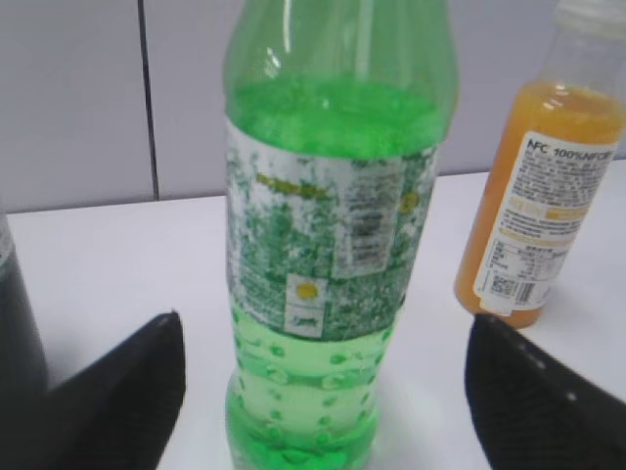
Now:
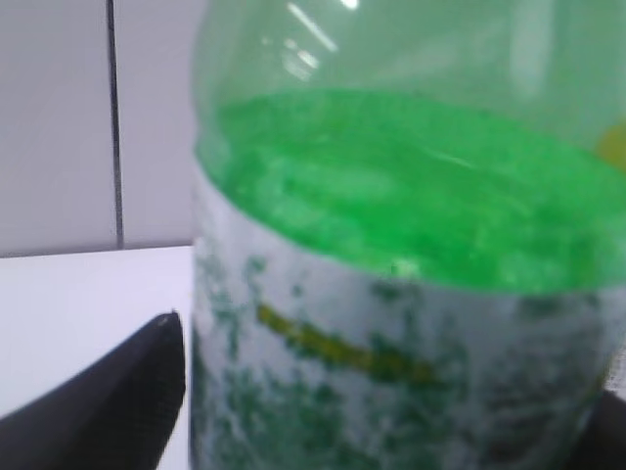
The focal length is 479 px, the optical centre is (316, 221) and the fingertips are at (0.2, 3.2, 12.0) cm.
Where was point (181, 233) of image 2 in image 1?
[200, 188]
